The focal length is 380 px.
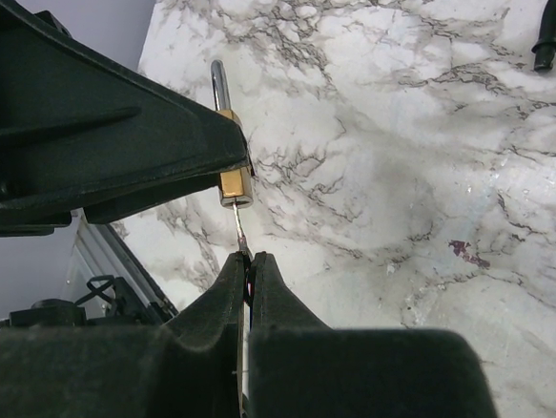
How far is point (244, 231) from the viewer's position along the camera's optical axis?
14.14 inches

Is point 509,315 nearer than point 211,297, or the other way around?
point 211,297

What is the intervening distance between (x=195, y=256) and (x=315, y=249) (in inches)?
6.59

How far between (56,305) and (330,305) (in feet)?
0.982

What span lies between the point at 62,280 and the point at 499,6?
75.0cm

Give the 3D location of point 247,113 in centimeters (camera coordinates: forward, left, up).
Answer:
(37.2, 3.0, 9.5)

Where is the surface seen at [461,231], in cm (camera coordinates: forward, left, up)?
(22.6, -11.0, -1.3)

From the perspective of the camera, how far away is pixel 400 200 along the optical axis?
25.4cm

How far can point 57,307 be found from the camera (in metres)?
0.390

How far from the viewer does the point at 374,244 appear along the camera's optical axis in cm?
26.5

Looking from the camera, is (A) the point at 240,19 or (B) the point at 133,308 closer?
(A) the point at 240,19

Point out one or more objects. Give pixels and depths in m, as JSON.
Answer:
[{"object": "brass padlock", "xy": [234, 182], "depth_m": 0.127}]

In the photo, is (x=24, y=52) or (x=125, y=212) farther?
(x=125, y=212)

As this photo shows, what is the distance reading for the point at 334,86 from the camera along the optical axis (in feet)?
0.989

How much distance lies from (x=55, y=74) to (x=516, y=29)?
0.237 metres

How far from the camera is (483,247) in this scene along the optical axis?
217mm

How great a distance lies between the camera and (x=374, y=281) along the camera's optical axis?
0.262m

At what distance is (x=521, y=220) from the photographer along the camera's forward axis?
8.06 inches
